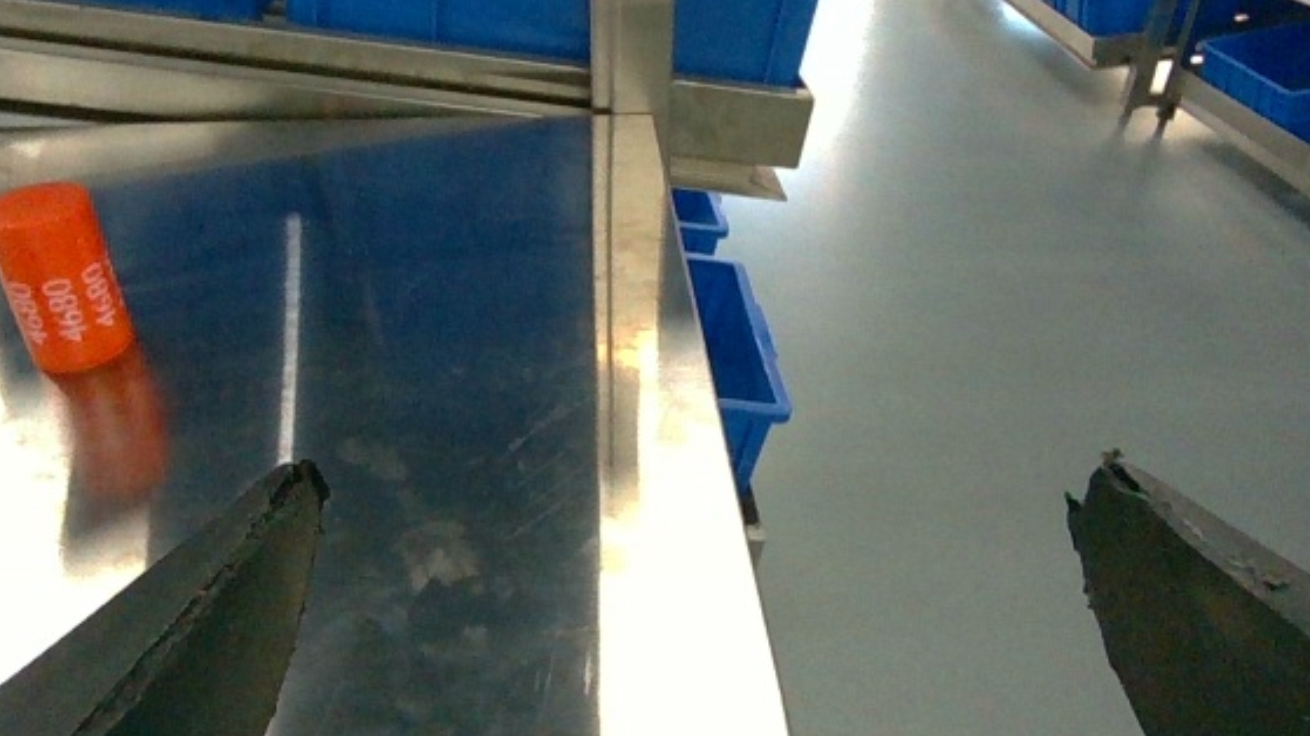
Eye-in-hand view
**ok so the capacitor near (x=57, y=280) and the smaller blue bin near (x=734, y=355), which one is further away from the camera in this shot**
smaller blue bin

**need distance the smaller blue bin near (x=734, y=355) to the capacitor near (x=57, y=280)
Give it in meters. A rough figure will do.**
0.93

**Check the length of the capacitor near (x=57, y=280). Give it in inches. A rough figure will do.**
4

